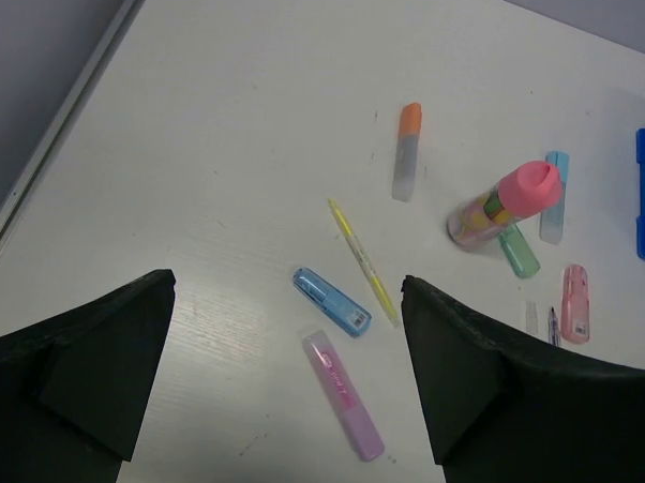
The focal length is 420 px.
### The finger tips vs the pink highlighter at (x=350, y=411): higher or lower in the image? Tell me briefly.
The finger tips are higher in the image.

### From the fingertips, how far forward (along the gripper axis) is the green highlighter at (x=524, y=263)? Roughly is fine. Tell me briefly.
Around 7 inches to go.

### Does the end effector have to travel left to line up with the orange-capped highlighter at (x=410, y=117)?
No.

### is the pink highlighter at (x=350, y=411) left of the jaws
No.

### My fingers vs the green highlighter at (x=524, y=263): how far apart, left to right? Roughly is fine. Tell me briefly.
About 10 inches right, I think.

